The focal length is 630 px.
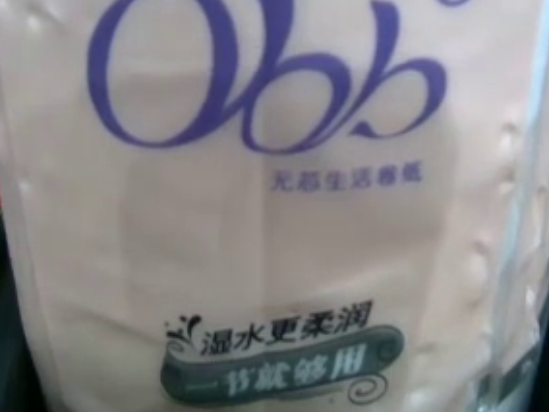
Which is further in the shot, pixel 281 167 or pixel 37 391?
pixel 37 391

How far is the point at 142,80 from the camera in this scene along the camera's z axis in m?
0.06

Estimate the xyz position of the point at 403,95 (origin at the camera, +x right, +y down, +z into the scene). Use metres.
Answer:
(0.012, -0.011, 0.062)

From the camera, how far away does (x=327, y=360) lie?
2.94 inches

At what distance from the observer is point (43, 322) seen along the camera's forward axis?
76 millimetres

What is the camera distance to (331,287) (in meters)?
0.07

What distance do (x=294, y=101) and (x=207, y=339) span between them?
29mm

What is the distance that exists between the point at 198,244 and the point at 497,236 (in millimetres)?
33

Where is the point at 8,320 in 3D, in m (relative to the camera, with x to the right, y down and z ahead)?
(-0.036, 0.015, 0.084)

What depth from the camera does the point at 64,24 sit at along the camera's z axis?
0.190 ft

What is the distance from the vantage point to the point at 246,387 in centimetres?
7.5

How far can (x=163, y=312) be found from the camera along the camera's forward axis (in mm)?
72

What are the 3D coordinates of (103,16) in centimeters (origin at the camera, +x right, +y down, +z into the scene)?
(-1.6, -1.7, 5.7)

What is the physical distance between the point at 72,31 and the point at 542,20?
4.5 centimetres

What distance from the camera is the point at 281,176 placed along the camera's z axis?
0.06 m

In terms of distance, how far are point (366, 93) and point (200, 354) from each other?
0.04 meters

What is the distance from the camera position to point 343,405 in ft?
0.26
